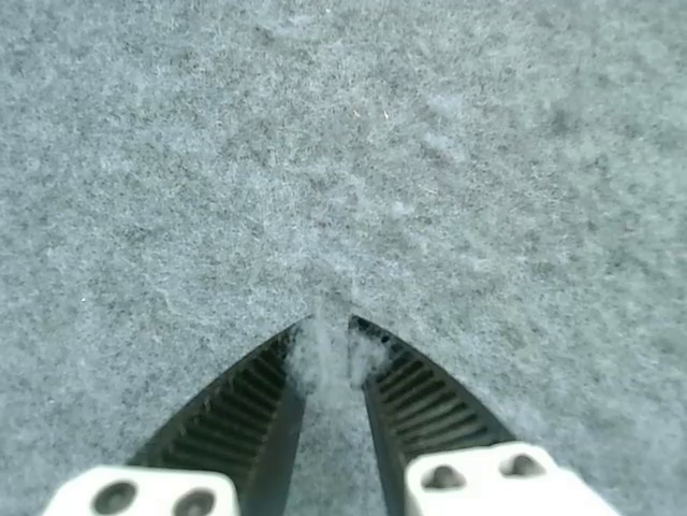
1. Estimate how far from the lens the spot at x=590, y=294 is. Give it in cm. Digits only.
13.7
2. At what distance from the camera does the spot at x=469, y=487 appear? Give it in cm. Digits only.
7.3
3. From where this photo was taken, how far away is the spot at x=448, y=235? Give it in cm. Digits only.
14.4
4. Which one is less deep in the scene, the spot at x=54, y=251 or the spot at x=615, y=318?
spot at x=615, y=318
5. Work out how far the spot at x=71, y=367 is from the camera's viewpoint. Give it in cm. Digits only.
15.8
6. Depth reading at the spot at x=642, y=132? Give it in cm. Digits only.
14.0
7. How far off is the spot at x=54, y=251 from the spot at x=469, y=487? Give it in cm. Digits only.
15.2
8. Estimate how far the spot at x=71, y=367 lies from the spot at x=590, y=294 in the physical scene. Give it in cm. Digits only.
16.1
